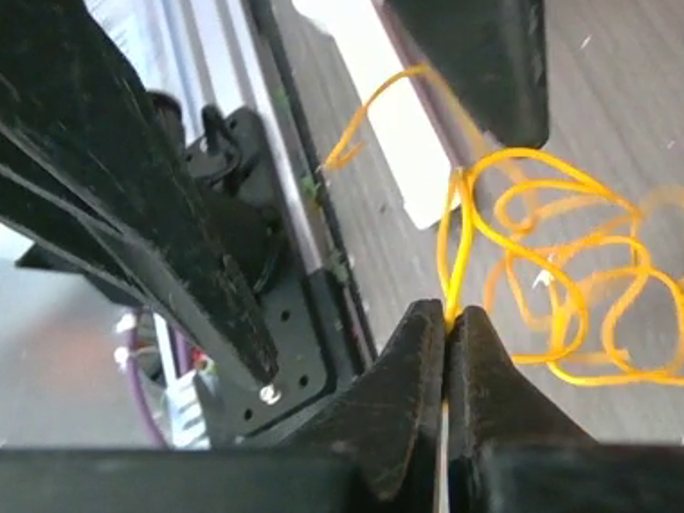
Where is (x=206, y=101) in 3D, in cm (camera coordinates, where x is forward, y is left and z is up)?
(54.6, 9.0, 10.6)

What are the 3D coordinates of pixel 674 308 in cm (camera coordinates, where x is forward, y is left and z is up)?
(32.1, -14.4, -2.3)

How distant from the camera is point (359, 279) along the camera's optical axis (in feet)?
1.41

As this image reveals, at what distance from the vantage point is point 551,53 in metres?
0.39

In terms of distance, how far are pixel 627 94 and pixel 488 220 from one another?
92mm

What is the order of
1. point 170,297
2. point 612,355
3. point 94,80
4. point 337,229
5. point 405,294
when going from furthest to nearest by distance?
1. point 337,229
2. point 405,294
3. point 612,355
4. point 170,297
5. point 94,80

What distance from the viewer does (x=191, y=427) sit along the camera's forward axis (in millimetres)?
469

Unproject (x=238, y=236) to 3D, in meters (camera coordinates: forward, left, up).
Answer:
(0.442, 0.055, 0.011)

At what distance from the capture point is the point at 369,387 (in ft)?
0.33

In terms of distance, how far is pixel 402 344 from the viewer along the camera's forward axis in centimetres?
11.7

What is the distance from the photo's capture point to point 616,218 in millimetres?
346

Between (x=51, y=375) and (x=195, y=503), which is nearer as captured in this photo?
(x=195, y=503)

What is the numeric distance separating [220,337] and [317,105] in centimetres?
36.6

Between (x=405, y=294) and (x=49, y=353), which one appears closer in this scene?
(x=405, y=294)

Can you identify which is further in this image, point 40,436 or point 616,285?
point 40,436

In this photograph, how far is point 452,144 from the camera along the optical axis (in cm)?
41.2

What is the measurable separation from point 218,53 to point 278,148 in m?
0.10

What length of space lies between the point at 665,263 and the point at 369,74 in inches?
7.73

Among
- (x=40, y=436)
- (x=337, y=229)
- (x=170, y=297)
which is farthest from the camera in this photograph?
(x=40, y=436)

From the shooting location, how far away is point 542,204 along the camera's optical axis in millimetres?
372

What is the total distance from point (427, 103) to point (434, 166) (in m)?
0.05

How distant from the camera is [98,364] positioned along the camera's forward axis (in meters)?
0.54

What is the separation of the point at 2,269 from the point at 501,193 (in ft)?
1.37
